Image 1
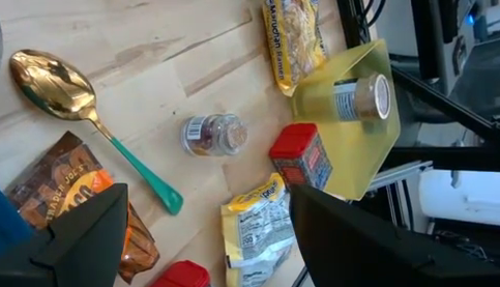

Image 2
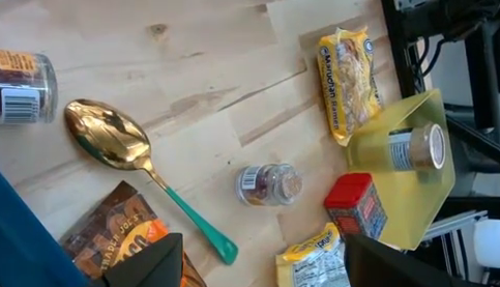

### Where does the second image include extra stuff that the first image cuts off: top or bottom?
top

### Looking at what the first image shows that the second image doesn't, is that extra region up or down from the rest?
down

